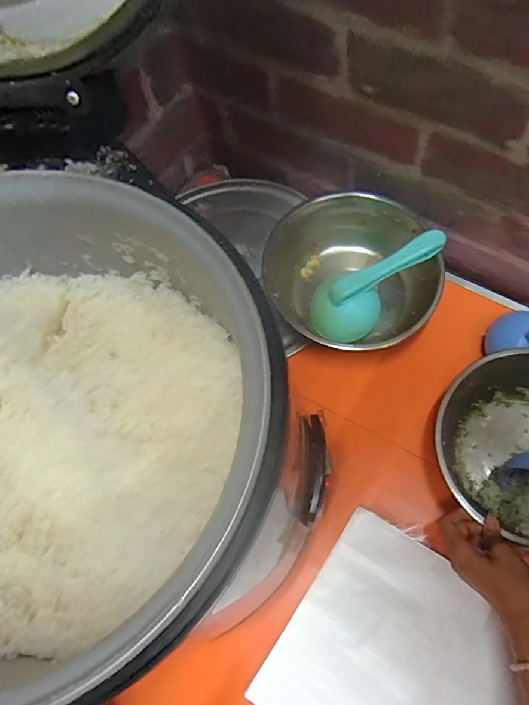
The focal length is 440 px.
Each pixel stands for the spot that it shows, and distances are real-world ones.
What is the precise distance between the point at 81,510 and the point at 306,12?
56.9 cm

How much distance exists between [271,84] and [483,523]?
2.004 ft

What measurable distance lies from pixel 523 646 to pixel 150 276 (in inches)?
18.26

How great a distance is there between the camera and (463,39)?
440 mm

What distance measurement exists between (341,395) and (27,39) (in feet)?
1.434

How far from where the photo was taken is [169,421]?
0.447m

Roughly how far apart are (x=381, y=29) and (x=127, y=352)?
0.414 m

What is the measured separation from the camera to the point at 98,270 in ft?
1.496

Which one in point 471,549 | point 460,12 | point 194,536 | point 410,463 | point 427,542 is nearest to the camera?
point 194,536

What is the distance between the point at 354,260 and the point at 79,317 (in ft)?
1.302

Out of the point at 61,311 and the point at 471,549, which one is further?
the point at 61,311

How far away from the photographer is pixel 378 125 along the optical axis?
0.576 m

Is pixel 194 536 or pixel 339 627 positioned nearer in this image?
pixel 194 536

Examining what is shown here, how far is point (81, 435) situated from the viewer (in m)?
0.446

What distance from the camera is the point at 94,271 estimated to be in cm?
45.7

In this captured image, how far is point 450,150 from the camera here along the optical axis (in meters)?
0.533

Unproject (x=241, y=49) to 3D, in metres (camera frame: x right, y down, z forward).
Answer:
(-0.013, -0.368, 0.639)

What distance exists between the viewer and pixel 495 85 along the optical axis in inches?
17.60

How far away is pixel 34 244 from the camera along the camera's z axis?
43.6 cm

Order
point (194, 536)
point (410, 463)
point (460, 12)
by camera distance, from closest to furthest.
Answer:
point (194, 536) → point (460, 12) → point (410, 463)

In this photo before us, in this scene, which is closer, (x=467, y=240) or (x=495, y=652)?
(x=495, y=652)

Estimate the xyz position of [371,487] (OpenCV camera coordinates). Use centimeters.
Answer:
(14.3, 18.0, 53.9)

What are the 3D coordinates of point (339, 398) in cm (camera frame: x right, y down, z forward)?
(11.0, 7.0, 59.7)
